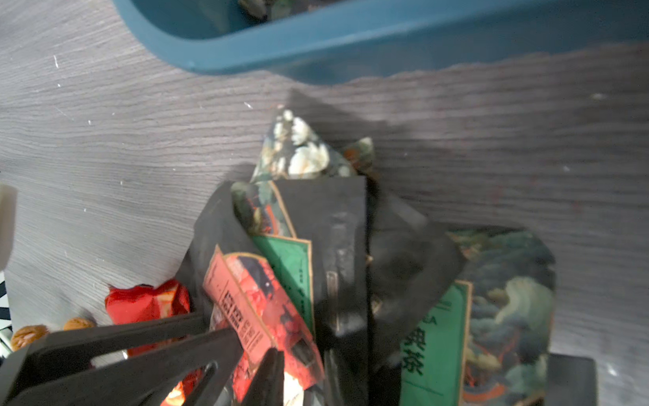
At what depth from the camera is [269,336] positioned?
3.64 inches

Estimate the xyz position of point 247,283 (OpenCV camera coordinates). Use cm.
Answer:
(-2.9, 2.8, 9.7)

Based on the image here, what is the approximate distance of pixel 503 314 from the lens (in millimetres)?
85

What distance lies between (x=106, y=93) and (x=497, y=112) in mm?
238

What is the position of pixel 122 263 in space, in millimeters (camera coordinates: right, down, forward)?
(-163, 46, 203)

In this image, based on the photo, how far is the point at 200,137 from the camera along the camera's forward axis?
14.7 cm

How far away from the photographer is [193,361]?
10.8 centimetres

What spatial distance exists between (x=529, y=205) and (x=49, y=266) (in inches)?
16.48

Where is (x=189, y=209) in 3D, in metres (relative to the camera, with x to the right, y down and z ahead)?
(-0.084, 0.004, 0.159)

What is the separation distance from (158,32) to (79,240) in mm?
266

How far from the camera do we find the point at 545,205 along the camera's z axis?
8.6cm

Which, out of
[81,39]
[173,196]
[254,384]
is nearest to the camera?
[254,384]

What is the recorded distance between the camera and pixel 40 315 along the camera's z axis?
310mm

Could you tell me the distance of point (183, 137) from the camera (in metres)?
0.15

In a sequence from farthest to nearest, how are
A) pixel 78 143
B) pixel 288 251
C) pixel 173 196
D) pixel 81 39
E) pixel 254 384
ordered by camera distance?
1. pixel 78 143
2. pixel 81 39
3. pixel 173 196
4. pixel 288 251
5. pixel 254 384

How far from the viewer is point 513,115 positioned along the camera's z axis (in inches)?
3.39

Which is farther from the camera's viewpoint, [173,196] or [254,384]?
[173,196]

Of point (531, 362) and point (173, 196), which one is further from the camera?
point (173, 196)

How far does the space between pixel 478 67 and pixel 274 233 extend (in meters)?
0.09

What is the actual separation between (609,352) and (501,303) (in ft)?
0.11

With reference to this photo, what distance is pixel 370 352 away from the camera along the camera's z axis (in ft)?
0.28

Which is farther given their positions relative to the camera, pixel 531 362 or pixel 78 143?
pixel 78 143

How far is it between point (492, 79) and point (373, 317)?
80 millimetres
